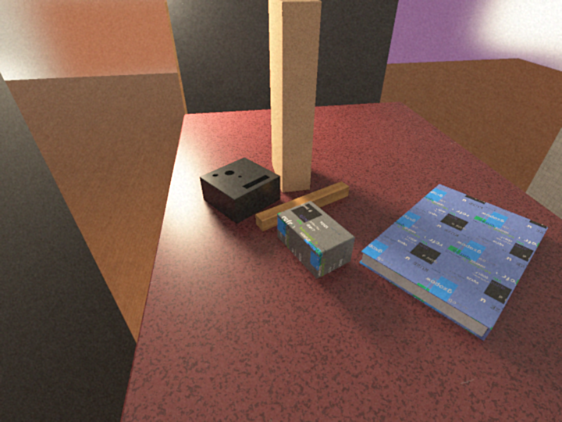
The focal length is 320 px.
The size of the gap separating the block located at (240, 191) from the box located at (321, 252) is 5.4 cm.
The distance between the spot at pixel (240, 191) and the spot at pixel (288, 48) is 16.9 cm.
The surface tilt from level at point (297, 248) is 90 deg.
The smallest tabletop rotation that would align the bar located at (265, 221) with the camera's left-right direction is 33 deg.
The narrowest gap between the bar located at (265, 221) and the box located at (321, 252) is 1.9 cm.
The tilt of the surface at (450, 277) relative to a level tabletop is 0 deg.
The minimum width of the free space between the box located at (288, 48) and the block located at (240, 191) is 1.2 cm.
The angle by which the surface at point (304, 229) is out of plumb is 90 deg.
